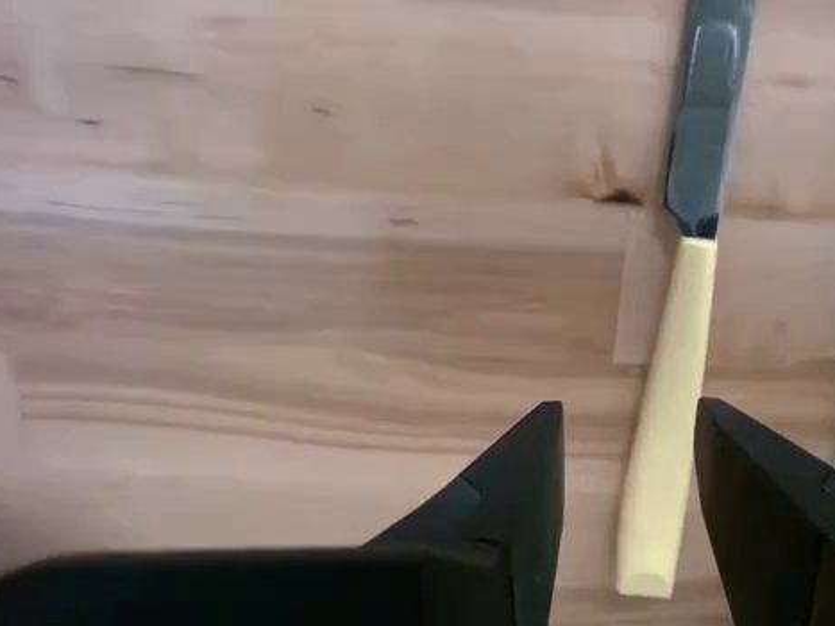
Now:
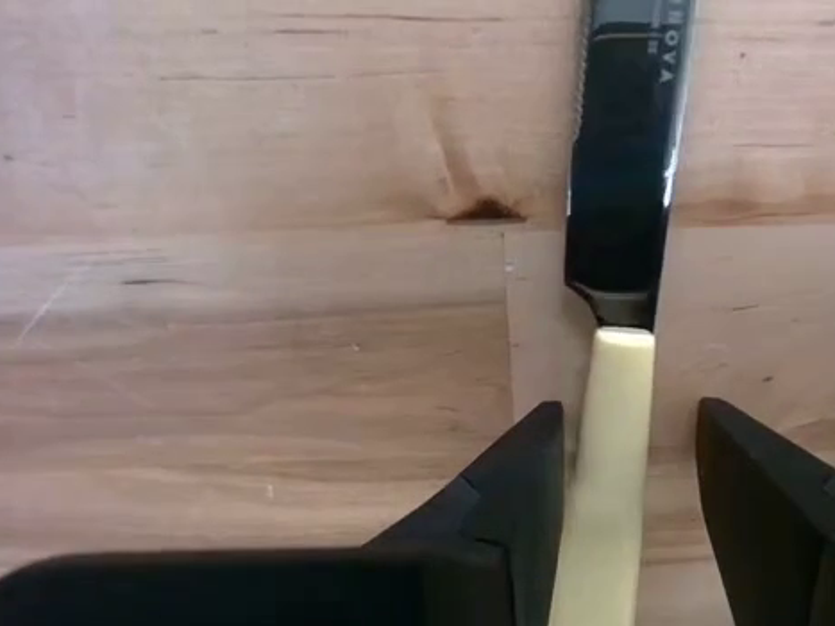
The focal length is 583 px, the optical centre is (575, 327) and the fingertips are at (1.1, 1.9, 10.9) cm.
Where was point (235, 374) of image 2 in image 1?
[443, 289]
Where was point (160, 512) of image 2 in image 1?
[367, 385]
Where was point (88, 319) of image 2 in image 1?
[359, 243]
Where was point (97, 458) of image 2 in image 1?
[336, 341]
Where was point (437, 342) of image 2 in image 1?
[578, 278]
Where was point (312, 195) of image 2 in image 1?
[517, 176]
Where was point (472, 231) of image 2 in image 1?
[609, 209]
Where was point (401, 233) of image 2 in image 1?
[566, 205]
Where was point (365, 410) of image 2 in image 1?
[524, 322]
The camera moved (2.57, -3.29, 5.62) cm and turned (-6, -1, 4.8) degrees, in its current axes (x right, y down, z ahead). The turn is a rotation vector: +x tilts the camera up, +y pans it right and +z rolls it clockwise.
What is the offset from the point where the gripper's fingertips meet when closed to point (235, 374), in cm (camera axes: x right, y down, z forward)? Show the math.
In image 1: (443, 289)
Lens distortion: small
Without the rotation = (443, 289) rotated by (6, 1, -4.8) degrees = (447, 238)
Shift in x = 447 - 235 = 212 px
Pixels from centre = 447 - 575 = -128 px
Depth = (focal length * move right - pixels from centre * move ahead) / shift = (583 * 2.57 - (-128) * 5.62) / 212 = (1498.31 - (-719.36)) / 212 = 2217.67 / 212 = 10.5 cm
Right of the camera = (x - centre x) * depth / focal length = (235 - 575) * 10.5 / 583 = -6.1 cm
Down from the camera = (y - centre y) * depth / focal length = (374 - 327) * 10.5 / 583 = 0.8 cm
From the fingertips = (right, down, depth) - fingertips = (-6.1, 0.8, 10.5) - (1.1, 1.9, 10.9) = (-7.2, -1.1, -0.4) cm
Is that point where the fingertips would close? no
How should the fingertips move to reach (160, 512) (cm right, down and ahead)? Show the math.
In image 1: (367, 385)
Lens distortion: small
Without the rotation = (367, 385) rotated by (6, 1, -4.8) degrees = (383, 340)
Shift in x = 383 - 160 = 223 px
Pixels from centre = 383 - 575 = -192 px
Depth = (focal length * move right - pixels from centre * move ahead) / shift = (583 * 2.57 - (-192) * 5.62) / 223 = (1498.31 - (-1079.04)) / 223 = 2577.35 / 223 = 11.6 cm
Right of the camera = (x - centre x) * depth / focal length = (160 - 575) * 11.6 / 583 = -8.3 cm
Down from the camera = (y - centre y) * depth / focal length = (512 - 327) * 11.6 / 583 = 3.7 cm
From the fingertips = (right, down, depth) - fingertips = (-8.3, 3.7, 11.6) - (1.1, 1.9, 10.9) = (-9.4, 1.8, 0.7) cm
Is that point where the fingertips would close? no
